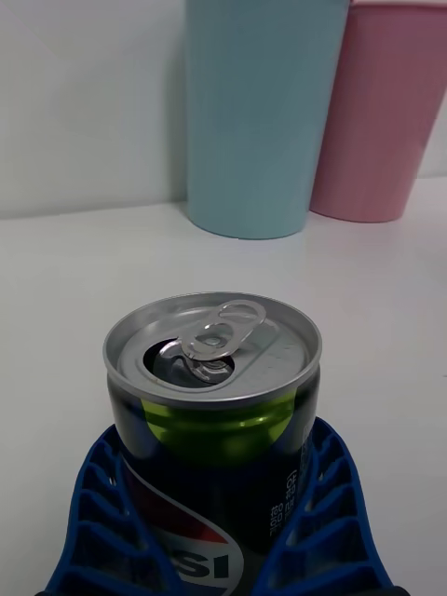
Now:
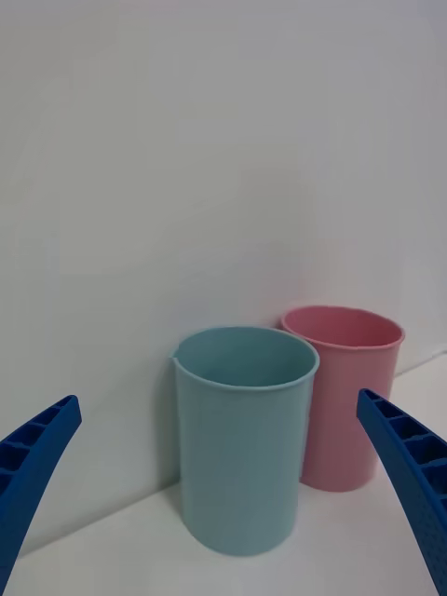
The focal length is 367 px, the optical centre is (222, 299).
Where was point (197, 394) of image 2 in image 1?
[202, 10]
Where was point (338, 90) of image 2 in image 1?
out of view
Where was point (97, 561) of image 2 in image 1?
[101, 224]
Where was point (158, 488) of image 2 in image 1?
[171, 199]
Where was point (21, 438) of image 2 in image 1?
on the gripper
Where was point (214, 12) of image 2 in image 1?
out of view
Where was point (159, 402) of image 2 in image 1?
[173, 90]
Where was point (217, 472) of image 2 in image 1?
[220, 125]
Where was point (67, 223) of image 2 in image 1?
out of view
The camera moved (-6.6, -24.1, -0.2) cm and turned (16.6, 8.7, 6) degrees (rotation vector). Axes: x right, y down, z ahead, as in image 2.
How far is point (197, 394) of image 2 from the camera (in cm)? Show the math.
Same point in image 1: (202, 10)
Lens distortion: small
Corrected for the turn = (202, 10) rotated by (-16.6, -8.7, -6) degrees = (131, 155)
Disparity in y = 155 - 394 = -239 px
Pixels from centre = 155 - 299 = -144 px
Depth = (focal length * move down - pixels from centre * move ahead) / disparity = (367 * (-24.1) - (-144) * (-0.2)) / (-239) = (-8844.7 - 28.8) / (-239) = -8873.5 / (-239) = 37.1 cm
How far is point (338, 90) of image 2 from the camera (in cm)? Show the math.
Same point in image 1: out of view, so can't triangulate
Depth ≈ 52.8 cm
